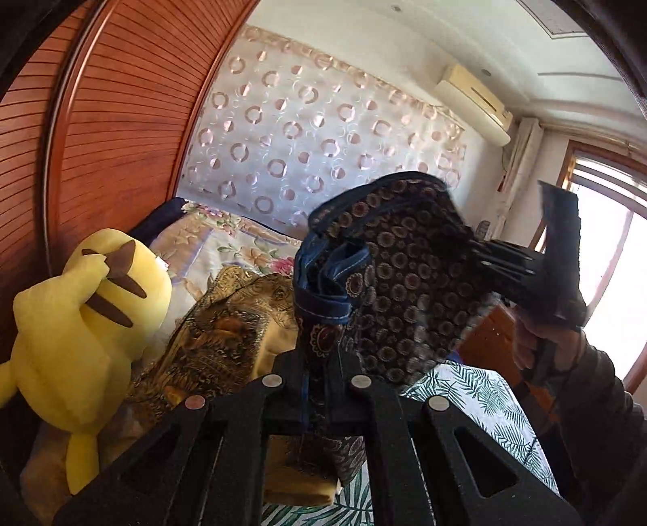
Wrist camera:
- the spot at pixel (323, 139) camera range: 5.4 ft
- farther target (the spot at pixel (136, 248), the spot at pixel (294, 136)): the spot at pixel (294, 136)
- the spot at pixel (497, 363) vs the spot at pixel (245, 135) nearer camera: the spot at pixel (497, 363)
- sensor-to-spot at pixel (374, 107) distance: 5.0 ft
